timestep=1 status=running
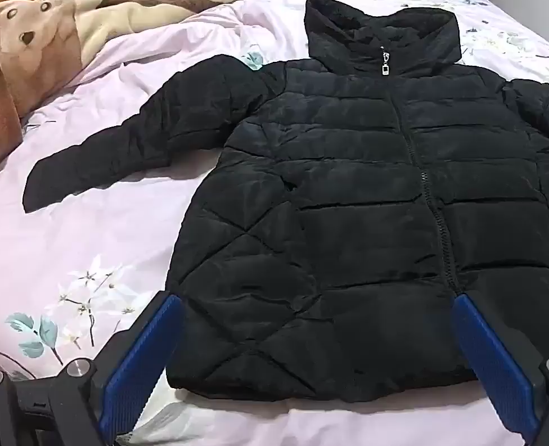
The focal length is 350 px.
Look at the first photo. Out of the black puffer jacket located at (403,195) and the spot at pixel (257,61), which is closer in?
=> The black puffer jacket located at (403,195) sits closer.
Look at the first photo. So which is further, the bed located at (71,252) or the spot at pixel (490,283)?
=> The bed located at (71,252), it's more distant.
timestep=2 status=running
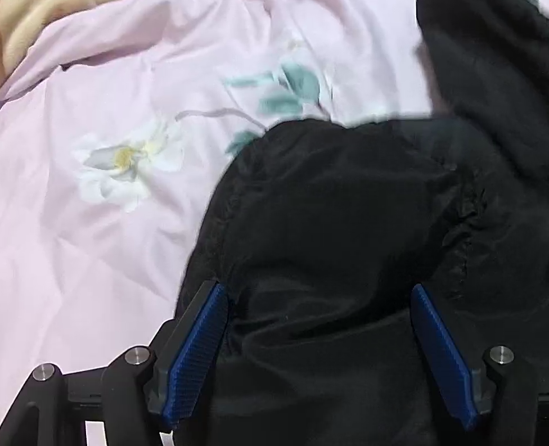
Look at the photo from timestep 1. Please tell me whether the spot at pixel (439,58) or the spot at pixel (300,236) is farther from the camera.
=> That's the spot at pixel (439,58).
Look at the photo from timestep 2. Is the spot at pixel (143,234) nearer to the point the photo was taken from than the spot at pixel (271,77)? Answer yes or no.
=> Yes.
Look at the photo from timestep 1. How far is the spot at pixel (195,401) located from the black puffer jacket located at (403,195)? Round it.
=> approx 0.27 m
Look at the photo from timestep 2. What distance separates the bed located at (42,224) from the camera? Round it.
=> I'd estimate 0.22 m.
